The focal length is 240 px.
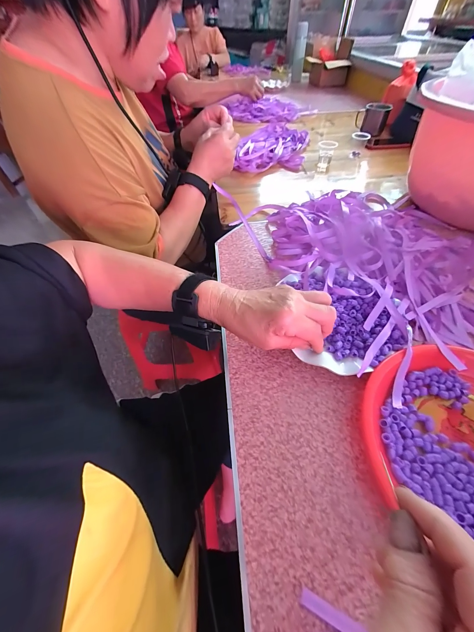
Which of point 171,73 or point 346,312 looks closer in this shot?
point 346,312

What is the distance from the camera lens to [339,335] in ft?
1.056

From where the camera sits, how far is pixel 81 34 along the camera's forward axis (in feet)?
1.050

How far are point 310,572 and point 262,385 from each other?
0.165 m

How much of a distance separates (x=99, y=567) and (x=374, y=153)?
3.661 feet

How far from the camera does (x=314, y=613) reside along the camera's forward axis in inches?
7.32

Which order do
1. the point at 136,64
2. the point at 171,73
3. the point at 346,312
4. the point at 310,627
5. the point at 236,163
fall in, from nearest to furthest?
the point at 310,627 → the point at 346,312 → the point at 136,64 → the point at 236,163 → the point at 171,73

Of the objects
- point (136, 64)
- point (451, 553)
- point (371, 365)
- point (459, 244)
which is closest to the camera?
point (451, 553)

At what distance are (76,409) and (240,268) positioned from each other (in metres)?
0.318

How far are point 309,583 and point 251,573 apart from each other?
0.048 meters

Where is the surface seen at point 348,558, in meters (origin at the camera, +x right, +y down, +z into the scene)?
(0.095, 0.208, 0.205)

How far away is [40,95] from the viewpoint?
0.330m

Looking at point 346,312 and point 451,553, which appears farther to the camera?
point 346,312

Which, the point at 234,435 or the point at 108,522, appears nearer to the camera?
the point at 108,522

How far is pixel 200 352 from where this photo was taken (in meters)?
1.019

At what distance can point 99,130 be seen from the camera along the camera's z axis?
34.2cm

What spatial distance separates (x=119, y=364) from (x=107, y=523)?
1115mm

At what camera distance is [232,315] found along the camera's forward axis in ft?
0.888

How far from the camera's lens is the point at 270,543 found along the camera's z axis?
212 mm

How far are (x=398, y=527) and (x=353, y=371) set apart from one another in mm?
166

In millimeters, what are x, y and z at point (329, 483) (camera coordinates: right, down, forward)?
(92, 166, 236)

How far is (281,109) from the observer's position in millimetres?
1038

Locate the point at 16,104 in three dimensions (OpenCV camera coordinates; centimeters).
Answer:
(-31.1, -29.8, 33.8)
